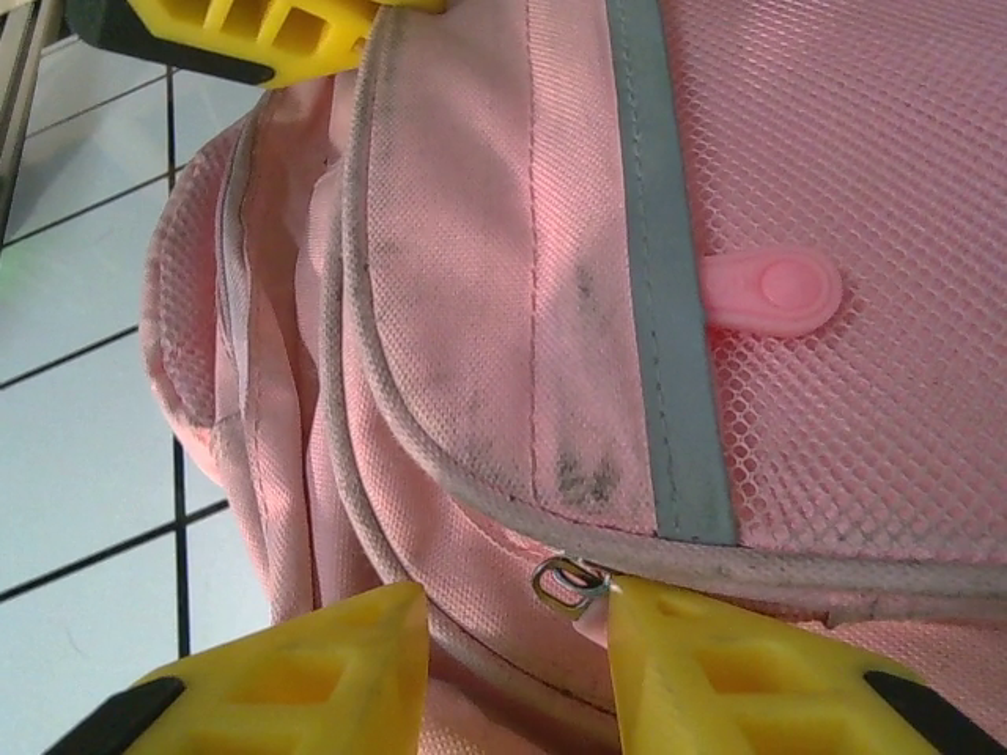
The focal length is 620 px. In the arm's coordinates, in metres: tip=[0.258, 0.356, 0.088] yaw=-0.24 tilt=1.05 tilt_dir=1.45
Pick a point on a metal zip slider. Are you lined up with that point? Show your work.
Metal zip slider: at (589, 581)
Going straight down, the gripper lands at: (534, 633)
Gap right in the picture ≈ 0.011 m
Gap up in the picture ≈ 0.004 m
Picture right, in the arm's axes = (cos(yaw), sin(yaw)) = (cos(-0.24), sin(-0.24)) = (0.971, -0.238)
Picture up, in the arm's axes = (-sin(yaw), cos(yaw)) = (0.238, 0.971)
Move = gap right × picture right + gap up × picture up = 0.011 × (0.971, -0.238) + 0.004 × (0.238, 0.971) = (0.012, 0.001) m
New position = tip + move = (0.258, 0.356) + (0.012, 0.001) = (0.270, 0.357) m
Distance to move = √(0.012² + 0.001²) = 0.012 m
Lined up (within 0.02 m)? 0.012 < 0.02, so yes
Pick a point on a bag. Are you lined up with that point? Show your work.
Bag: at (438, 276)
Going straight down, the gripper lands at: (534, 633)
Gap right in the picture ≈ -0.008 m
Gap up in the picture ≈ 0.050 m
Picture right, in the arm's axes = (cos(yaw), sin(yaw)) = (cos(-0.24), sin(-0.24)) = (0.971, -0.238)
Picture up, in the arm's axes = (-sin(yaw), cos(yaw)) = (0.238, 0.971)
Move = gap right × picture right + gap up × picture up = -0.008 × (0.971, -0.238) + 0.050 × (0.238, 0.971) = (0.004, 0.050) m
New position = tip + move = (0.258, 0.356) + (0.004, 0.050) = (0.262, 0.406) m
Distance to move = √(0.004² + 0.050²) = 0.050 m
Lined up (within 0.02 m)? 0.050 ≥ 0.02, so no
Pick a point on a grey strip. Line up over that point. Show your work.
Grey strip: at (683, 436)
Going straight down, the gripper lands at: (534, 633)
Gap right in the picture ≈ 0.027 m
Gap up in the picture ≈ 0.018 m
Picture right, in the arm's axes = (cos(yaw), sin(yaw)) = (cos(-0.24), sin(-0.24)) = (0.971, -0.238)
Picture up, in the arm's axes = (-sin(yaw), cos(yaw)) = (0.238, 0.971)
Move = gap right × picture right + gap up × picture up = 0.027 × (0.971, -0.238) + 0.018 × (0.238, 0.971) = (0.031, 0.011) m
New position = tip + move = (0.258, 0.356) + (0.031, 0.011) = (0.289, 0.367) m
Distance to move = √(0.031² + 0.011²) = 0.033 m
Lined up to begin with (within 0.02 m)? 0.033 ≥ 0.02, so no
